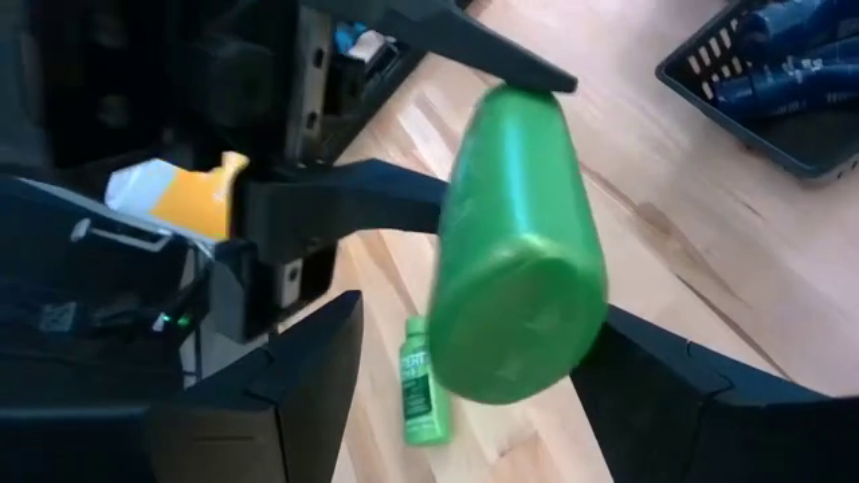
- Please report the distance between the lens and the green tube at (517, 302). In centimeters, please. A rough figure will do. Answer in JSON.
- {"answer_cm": 7}
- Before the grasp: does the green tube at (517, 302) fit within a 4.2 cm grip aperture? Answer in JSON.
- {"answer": true}
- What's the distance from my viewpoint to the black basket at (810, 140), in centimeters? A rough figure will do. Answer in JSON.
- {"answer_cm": 24}
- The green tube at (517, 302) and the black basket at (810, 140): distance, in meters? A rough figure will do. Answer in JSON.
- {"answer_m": 0.27}
